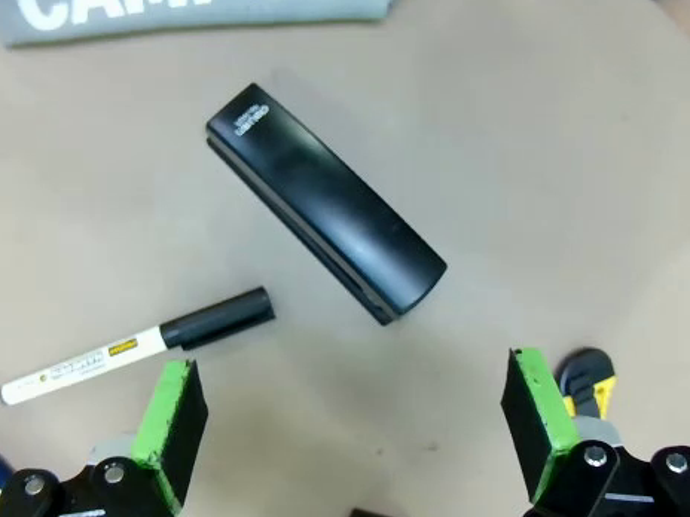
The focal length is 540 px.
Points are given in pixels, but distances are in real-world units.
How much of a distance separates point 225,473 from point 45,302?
0.381 ft

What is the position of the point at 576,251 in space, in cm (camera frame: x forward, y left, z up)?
(26.7, -12.1, 0.2)

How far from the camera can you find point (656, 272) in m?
0.275

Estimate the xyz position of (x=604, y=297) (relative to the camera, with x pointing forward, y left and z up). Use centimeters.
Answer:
(26.8, -13.9, -2.2)

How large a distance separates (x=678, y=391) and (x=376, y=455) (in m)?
0.185

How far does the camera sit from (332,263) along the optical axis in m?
0.228

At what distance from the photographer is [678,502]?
77 millimetres

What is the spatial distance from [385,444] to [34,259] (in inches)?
7.39

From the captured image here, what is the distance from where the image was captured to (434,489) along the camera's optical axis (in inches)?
9.86

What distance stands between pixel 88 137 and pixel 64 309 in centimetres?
8.2

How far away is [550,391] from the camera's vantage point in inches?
4.57

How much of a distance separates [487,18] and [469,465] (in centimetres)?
23.2

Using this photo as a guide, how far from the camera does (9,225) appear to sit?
22.5 cm

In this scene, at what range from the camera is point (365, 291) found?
0.707 ft

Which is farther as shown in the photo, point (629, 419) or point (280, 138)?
point (629, 419)

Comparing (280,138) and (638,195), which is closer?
(280,138)

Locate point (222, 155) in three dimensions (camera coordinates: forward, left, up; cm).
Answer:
(23.1, 5.4, 4.5)

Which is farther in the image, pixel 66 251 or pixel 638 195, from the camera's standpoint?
pixel 638 195

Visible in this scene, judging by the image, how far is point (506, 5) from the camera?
268 millimetres

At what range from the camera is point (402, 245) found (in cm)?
21.3

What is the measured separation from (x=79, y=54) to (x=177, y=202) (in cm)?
9.4
